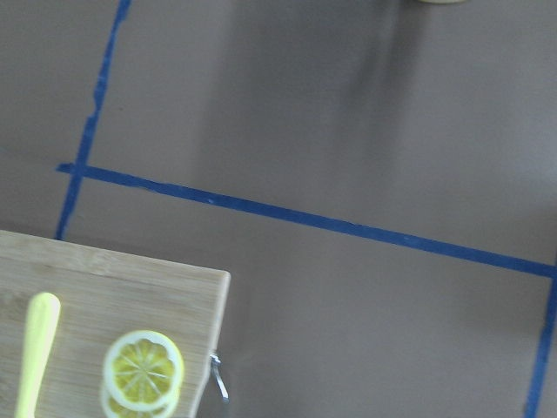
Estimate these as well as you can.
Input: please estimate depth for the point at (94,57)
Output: About 341 millimeters.
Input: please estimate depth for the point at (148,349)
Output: About 300 millimeters.
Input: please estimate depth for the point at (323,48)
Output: About 338 millimeters.
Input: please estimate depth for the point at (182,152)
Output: About 334 millimeters.
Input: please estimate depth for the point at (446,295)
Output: About 324 millimeters.
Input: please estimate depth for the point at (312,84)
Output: About 336 millimeters.
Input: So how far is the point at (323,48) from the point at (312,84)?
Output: About 33 millimeters.
